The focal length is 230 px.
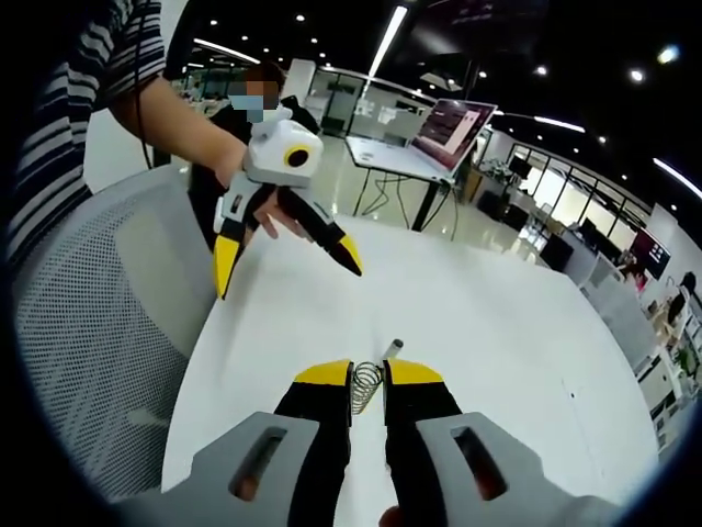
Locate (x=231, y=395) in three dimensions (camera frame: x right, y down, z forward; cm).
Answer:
(-12.3, 13.0, 16.9)

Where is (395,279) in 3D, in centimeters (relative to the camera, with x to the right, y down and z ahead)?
(6.0, 3.5, 39.8)

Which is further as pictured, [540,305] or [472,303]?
[540,305]

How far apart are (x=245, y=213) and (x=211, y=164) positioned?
0.369 feet

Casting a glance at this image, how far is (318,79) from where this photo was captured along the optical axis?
4211 mm

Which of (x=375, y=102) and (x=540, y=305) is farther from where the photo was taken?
(x=375, y=102)

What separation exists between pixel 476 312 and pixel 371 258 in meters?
0.22

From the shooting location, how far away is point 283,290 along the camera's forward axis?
0.31m

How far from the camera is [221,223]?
178 mm

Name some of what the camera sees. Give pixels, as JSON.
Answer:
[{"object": "spring", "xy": [369, 388]}]

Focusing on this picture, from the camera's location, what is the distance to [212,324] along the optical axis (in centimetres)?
22.5

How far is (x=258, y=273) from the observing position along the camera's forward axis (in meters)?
0.32

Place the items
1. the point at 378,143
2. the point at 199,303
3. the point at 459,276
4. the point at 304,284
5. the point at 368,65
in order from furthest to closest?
the point at 368,65
the point at 378,143
the point at 459,276
the point at 304,284
the point at 199,303

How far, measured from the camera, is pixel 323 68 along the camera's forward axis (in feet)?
13.36

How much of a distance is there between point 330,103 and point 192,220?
5.56 meters

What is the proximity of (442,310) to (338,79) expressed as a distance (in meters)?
5.77

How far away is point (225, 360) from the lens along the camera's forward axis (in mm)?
196

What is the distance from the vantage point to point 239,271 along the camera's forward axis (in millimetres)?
308
